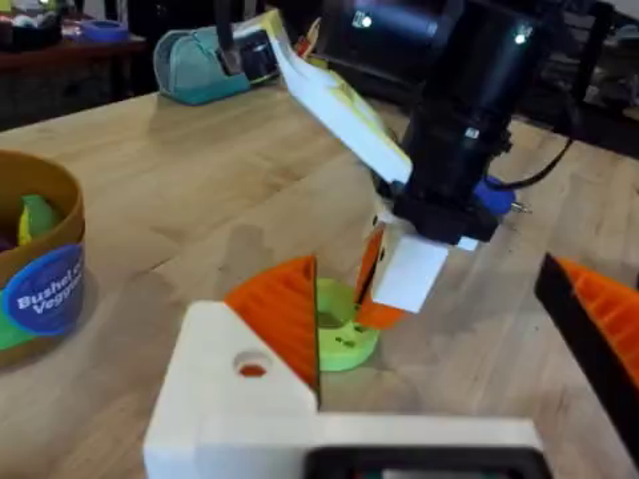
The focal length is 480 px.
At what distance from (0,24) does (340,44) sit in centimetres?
137.0

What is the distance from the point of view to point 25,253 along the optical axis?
10.53 inches

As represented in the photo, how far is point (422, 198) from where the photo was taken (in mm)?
280

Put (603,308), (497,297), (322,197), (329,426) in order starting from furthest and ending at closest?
(322,197) → (497,297) → (603,308) → (329,426)

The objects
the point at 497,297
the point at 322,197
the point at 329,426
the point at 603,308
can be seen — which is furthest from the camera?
the point at 322,197

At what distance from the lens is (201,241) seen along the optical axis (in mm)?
460

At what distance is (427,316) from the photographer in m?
0.422

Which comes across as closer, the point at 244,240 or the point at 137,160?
the point at 244,240

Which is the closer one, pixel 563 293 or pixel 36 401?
pixel 563 293

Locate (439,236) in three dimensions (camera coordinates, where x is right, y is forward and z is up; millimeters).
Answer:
(69, 280, 2)

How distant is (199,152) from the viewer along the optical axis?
61.3 cm

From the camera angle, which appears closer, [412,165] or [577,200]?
[412,165]

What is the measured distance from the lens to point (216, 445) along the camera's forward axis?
0.086 meters

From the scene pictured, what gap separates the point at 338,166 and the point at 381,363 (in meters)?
0.331

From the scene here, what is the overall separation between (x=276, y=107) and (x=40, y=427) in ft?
1.969

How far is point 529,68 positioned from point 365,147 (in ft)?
0.313

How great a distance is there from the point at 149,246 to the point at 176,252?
0.083ft

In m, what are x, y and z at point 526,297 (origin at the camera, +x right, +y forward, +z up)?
(0.199, 0.467, -0.056)

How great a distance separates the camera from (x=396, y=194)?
0.917 feet

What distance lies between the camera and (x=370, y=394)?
1.125 ft

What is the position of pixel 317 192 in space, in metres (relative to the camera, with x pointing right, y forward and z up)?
(-0.002, 0.576, 0.056)

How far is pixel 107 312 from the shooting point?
0.368 meters

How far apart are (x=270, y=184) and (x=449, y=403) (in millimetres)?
327
